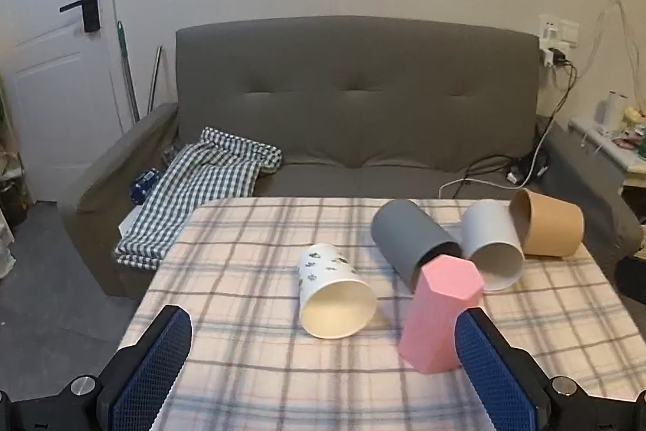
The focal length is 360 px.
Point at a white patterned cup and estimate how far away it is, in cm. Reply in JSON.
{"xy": [336, 304], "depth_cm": 34.6}
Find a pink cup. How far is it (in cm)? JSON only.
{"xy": [452, 282], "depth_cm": 26.7}
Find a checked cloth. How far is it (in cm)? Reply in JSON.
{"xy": [222, 165], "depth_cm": 97.3}
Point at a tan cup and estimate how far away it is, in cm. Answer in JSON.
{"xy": [550, 226], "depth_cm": 38.2}
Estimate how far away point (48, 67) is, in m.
1.168
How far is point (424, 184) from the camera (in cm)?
100.6
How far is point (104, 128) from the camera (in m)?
1.316
